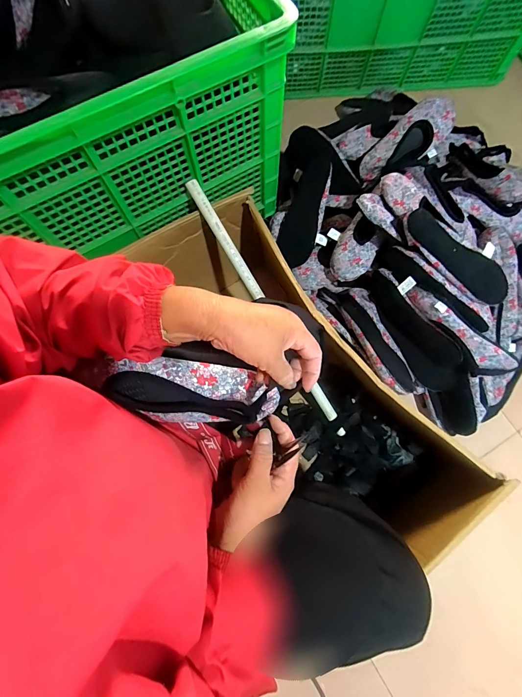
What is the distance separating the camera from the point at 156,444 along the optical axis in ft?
1.030

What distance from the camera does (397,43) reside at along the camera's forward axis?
39.26 inches

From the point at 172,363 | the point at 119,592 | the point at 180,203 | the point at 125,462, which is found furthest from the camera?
the point at 180,203

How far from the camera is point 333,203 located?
0.831 metres

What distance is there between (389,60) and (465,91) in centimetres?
34.4

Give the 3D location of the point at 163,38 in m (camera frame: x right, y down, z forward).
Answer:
(-0.158, -0.503, 0.542)

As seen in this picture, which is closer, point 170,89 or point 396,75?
point 170,89

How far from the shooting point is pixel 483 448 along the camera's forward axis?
2.747 feet

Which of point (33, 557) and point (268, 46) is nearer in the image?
point (33, 557)

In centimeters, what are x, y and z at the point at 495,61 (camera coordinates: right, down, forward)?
(75.9, -92.8, 107.7)

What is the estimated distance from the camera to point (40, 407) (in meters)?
0.230

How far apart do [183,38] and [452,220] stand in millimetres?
631

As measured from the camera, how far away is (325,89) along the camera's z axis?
44.29 inches

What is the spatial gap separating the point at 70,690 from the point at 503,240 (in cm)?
98.3

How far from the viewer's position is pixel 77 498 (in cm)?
21.8

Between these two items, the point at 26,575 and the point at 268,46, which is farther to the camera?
the point at 268,46

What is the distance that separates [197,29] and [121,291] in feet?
1.652

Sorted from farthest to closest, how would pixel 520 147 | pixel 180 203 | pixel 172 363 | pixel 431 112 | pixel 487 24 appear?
1. pixel 520 147
2. pixel 487 24
3. pixel 431 112
4. pixel 180 203
5. pixel 172 363

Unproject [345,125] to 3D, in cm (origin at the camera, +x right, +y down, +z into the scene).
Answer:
(25.8, -67.6, 101.2)

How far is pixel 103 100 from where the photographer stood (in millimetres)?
454

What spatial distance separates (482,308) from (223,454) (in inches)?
23.58

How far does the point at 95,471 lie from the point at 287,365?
0.625ft

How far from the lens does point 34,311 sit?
31.3 cm
